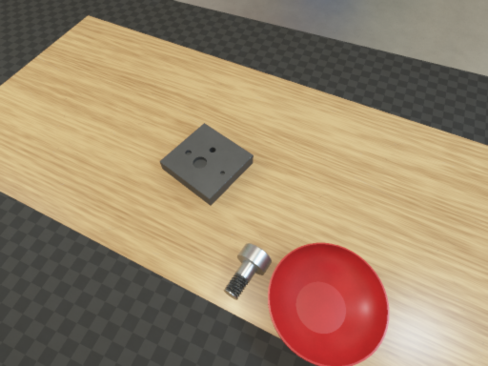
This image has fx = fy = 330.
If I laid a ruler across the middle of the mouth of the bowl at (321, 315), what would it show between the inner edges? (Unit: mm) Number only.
98
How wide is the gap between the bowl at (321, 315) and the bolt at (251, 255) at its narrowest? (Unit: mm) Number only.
10
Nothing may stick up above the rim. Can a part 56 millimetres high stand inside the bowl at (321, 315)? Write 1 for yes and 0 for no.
0
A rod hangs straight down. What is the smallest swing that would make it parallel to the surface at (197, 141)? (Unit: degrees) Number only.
90
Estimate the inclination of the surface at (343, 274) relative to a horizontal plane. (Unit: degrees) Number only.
35
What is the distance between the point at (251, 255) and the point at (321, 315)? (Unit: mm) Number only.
84
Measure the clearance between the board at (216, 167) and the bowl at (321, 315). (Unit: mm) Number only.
101
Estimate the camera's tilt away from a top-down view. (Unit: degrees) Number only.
31
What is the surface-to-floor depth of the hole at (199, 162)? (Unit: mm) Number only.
5
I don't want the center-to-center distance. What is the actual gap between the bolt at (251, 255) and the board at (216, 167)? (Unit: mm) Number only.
63
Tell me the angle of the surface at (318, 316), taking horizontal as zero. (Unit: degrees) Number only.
0
